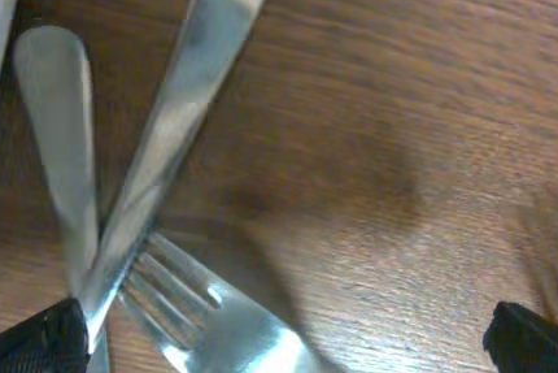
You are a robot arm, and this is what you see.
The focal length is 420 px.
How would you describe where the crossed cutlery at 94,255 is, relative to the fingers, on all three gripper axes? Roughly is fine. Tell me briefly. Shift 5 cm left, 0 cm up and 2 cm forward.
distance left right from fingers to the forks at 221,339? Roughly is fine. Tell me briefly. Just about 2 cm left.
Advance the TCP 3 cm along its approach direction: would it remain short of the forks at 221,339? Answer yes or no. No.
